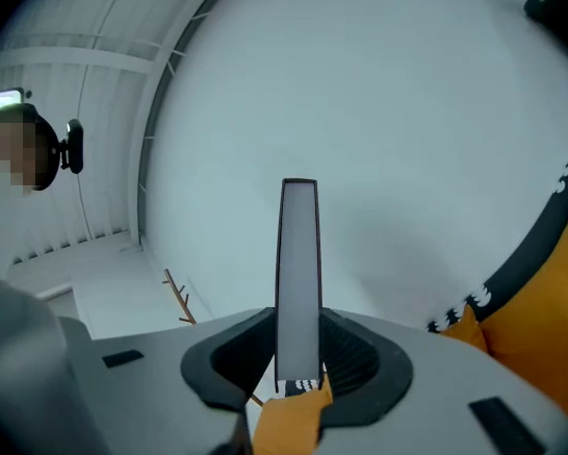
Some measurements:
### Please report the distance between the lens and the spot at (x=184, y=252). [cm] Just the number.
108.6

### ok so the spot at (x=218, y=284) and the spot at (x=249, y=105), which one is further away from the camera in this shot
spot at (x=218, y=284)

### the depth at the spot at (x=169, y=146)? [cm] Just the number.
97.4

